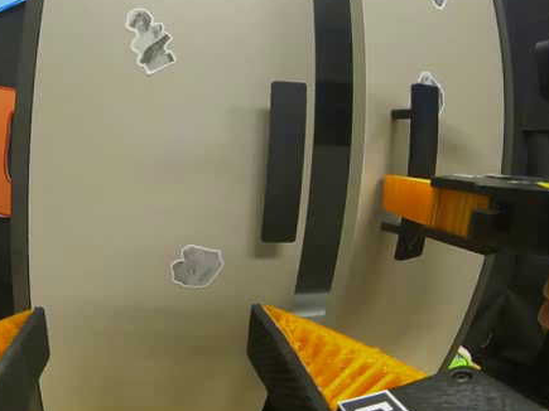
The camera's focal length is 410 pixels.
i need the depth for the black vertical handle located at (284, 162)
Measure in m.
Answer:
0.315 m
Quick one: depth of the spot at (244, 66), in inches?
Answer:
12.6 in
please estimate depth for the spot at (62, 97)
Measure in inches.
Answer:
11.0 in
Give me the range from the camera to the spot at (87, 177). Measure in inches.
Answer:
11.9 in
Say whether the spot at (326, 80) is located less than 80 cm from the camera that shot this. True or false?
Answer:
true
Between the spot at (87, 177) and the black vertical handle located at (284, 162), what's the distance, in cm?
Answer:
16.0 cm
